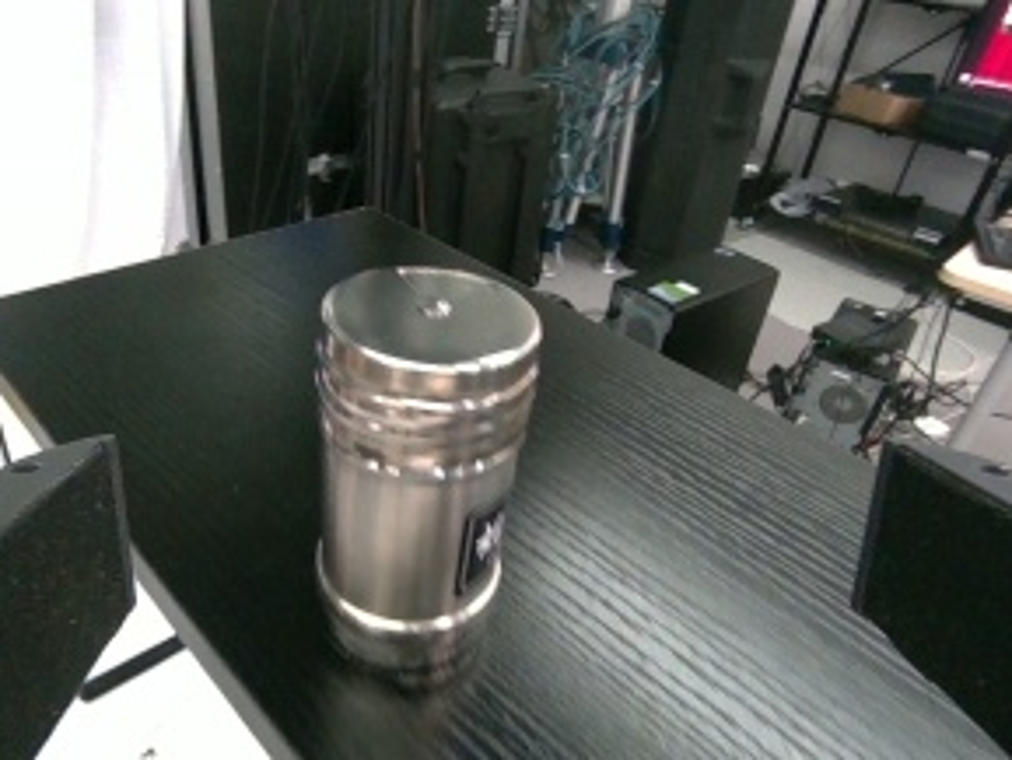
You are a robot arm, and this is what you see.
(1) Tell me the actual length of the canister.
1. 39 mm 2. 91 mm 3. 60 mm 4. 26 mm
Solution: 2
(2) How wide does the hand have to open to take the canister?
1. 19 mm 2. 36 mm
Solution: 2
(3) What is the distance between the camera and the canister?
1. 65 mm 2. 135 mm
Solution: 2
